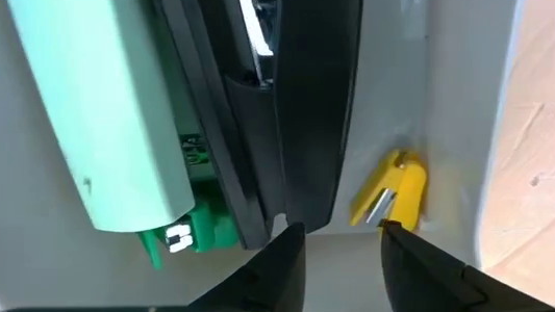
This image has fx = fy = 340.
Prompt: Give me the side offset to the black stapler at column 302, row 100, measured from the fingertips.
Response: Left 1.2 centimeters.

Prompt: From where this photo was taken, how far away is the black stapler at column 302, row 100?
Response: About 10.4 centimeters.

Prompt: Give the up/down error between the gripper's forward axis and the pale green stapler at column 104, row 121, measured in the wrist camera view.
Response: Up 3.8 centimeters.

